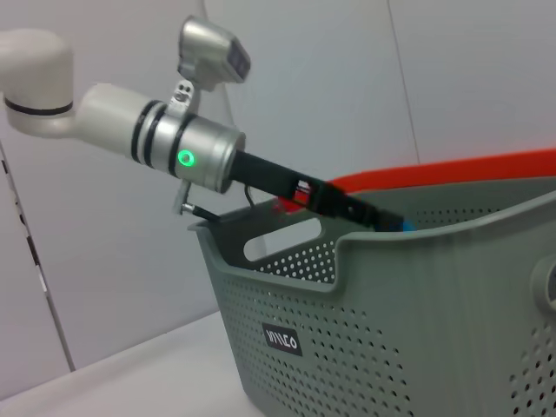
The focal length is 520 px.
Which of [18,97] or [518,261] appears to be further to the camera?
[18,97]

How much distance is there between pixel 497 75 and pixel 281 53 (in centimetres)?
35.2

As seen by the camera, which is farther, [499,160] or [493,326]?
[499,160]

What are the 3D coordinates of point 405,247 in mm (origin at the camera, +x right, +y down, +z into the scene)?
(66, 20, 287)

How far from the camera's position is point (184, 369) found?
69.6 cm

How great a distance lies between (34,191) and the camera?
0.781m

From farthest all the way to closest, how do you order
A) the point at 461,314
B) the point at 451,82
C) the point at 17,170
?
1. the point at 17,170
2. the point at 451,82
3. the point at 461,314

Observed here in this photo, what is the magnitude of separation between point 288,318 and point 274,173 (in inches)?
5.26

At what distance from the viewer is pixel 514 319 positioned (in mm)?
301

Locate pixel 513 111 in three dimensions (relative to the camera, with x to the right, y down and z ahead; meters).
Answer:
(0.217, -0.093, 0.499)

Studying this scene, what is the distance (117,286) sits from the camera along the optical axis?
834mm

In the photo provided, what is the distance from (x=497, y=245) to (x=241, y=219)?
356 mm

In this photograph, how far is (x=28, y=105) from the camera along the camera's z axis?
0.465m

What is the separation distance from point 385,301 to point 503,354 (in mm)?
70

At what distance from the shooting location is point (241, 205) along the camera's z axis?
0.943 meters

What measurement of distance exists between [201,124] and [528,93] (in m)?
0.297

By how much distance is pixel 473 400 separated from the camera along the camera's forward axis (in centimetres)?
29.6

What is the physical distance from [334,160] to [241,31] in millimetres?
268

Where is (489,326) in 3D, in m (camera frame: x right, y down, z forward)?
(0.114, 0.064, 0.293)

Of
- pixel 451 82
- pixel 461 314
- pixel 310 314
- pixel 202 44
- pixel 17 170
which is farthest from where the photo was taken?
pixel 17 170

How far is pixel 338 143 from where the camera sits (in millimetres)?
724

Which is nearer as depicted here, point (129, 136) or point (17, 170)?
point (129, 136)

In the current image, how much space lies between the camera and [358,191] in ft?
2.180
